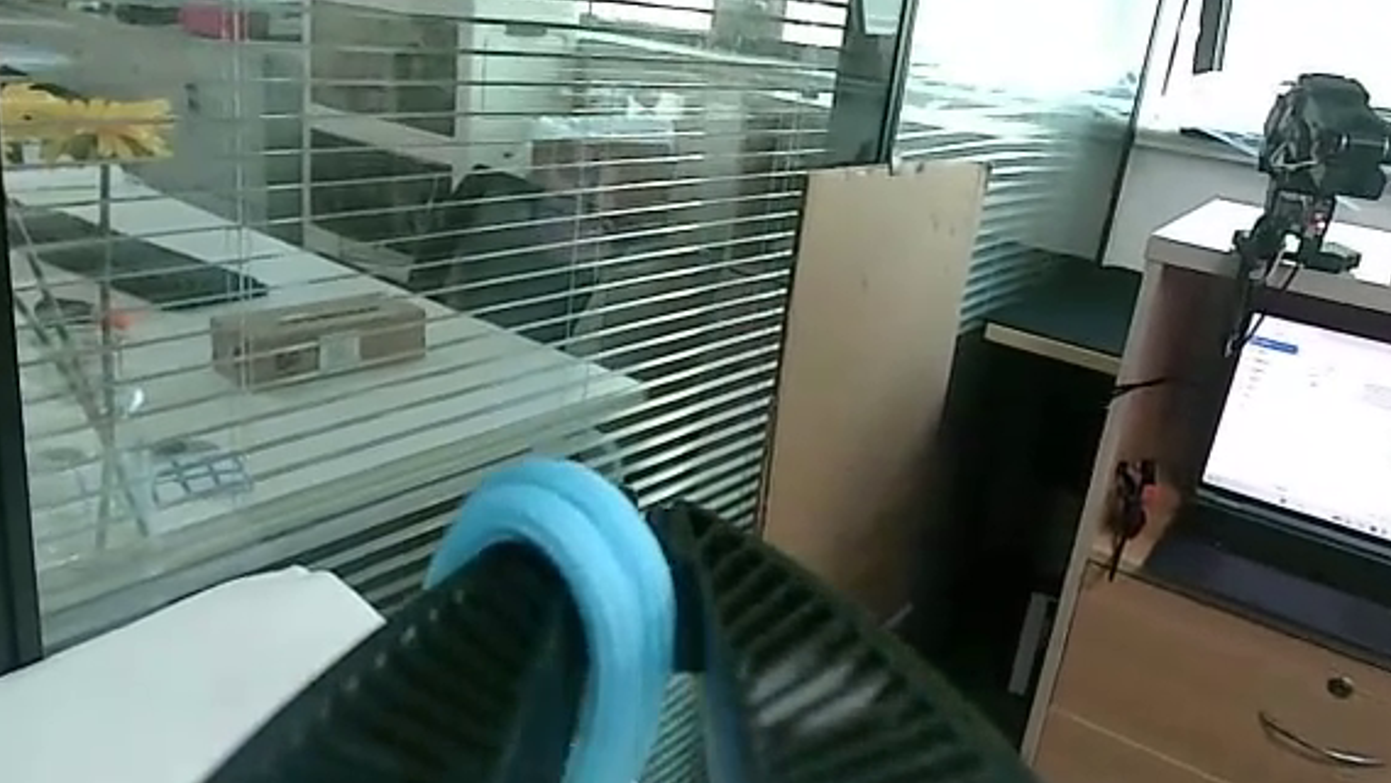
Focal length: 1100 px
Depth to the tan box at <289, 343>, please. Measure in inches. Approximately 31.6in
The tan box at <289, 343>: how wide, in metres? Approximately 0.055m
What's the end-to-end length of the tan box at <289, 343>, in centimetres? Approximately 17.0cm
